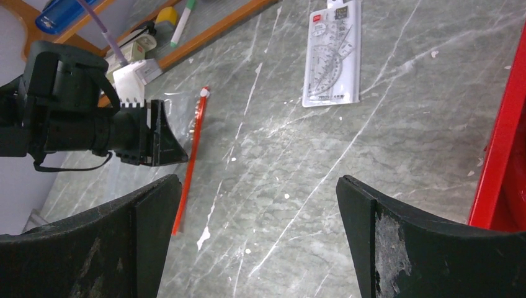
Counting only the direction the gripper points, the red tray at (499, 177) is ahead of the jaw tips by 0.039 m.
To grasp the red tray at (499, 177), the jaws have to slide right.
